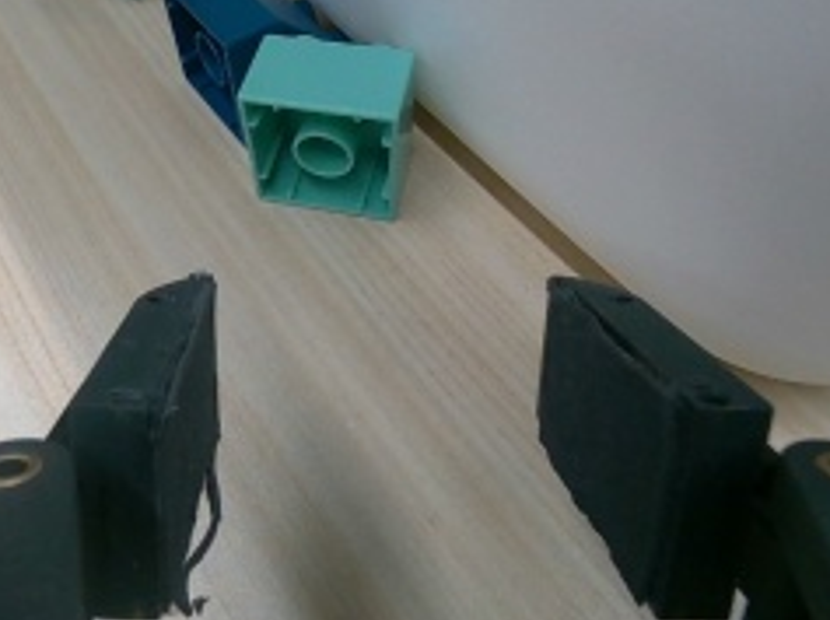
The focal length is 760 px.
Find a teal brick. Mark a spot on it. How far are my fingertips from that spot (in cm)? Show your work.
Where the fingertips would meet: at (374, 327), depth ≈ 11.2 cm
Teal brick: at (327, 89), depth ≈ 14.6 cm
Forward = object depth - fingertip depth = 14.6 - 11.2 = 3.4 cm
Right of the fingertips ≈ -0.6 cm
Down from the fingertips ≈ -4.4 cm
Straight-line distance = √(forward² + right² + down²) = √(3.4² + (-0.6)² + (-4.4)²) = 5.6 cm
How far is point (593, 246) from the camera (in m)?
0.144
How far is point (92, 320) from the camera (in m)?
0.158
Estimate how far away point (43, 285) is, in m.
0.165
